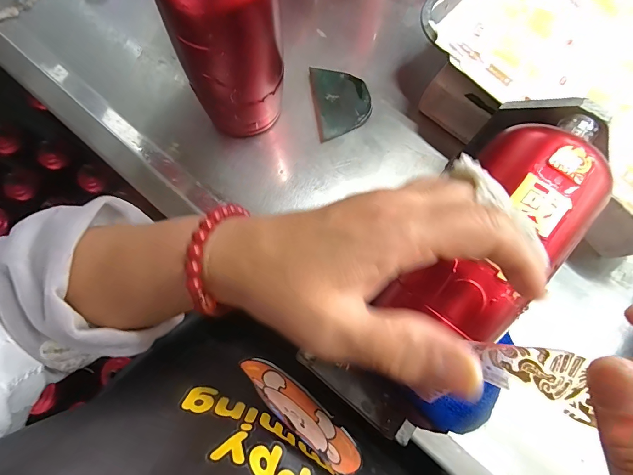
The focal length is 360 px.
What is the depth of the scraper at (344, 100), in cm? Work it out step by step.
Edges: (322, 68), (322, 142)
Actual size: about 7.7 cm
Size in the image = 142 - 68 = 74 px
Depth = focal length * actual size / size in the image = 360 * 7.7 / 74 = 37.5 cm
